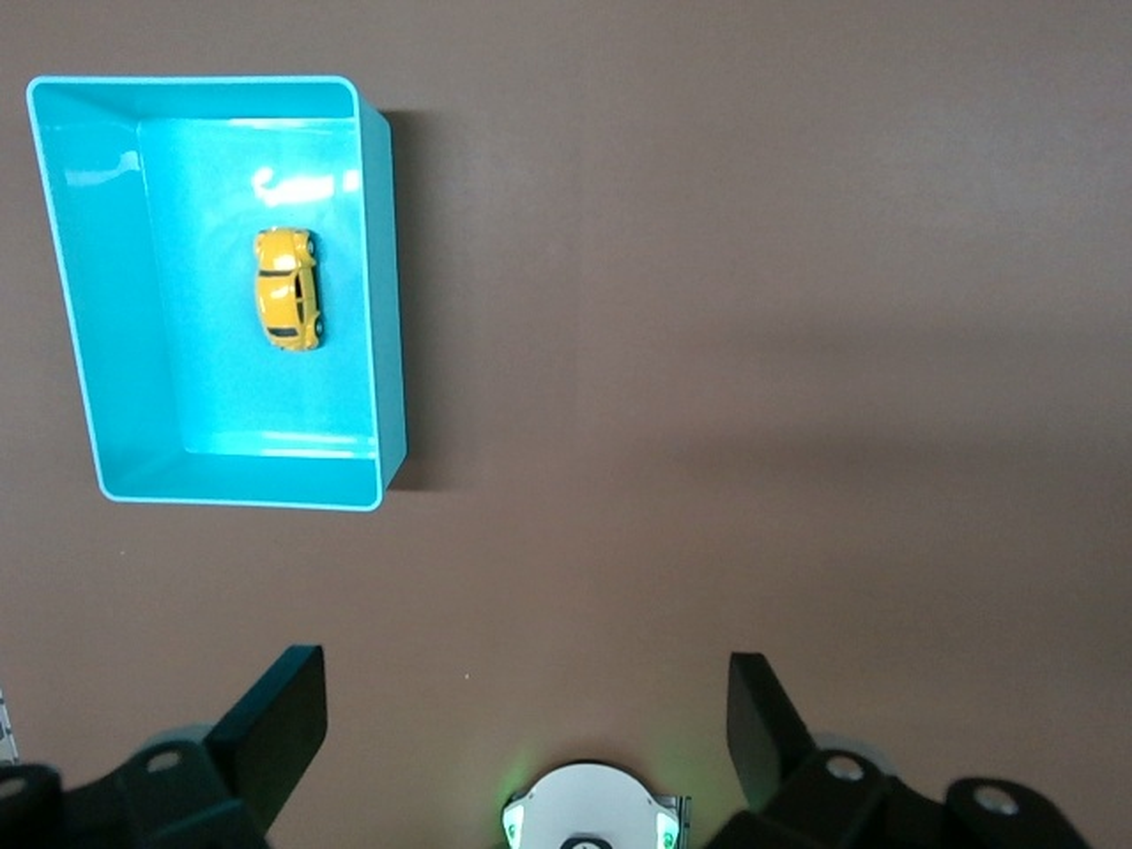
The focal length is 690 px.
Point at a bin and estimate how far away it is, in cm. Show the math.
Location: (112, 338)
Edge pixels: (207, 79), (229, 504)
Apparent size = sqrt((229 - 207)**2 + (504 - 79)**2) = 426 px
True size ~ 32.4 cm
Distance = focal length * true size / apparent size = 690 * 32.4 / 426 = 52.5 cm
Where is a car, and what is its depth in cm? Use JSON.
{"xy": [287, 289], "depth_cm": 57.6}
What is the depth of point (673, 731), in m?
0.709
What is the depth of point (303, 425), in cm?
64.5
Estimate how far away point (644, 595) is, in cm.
66.8
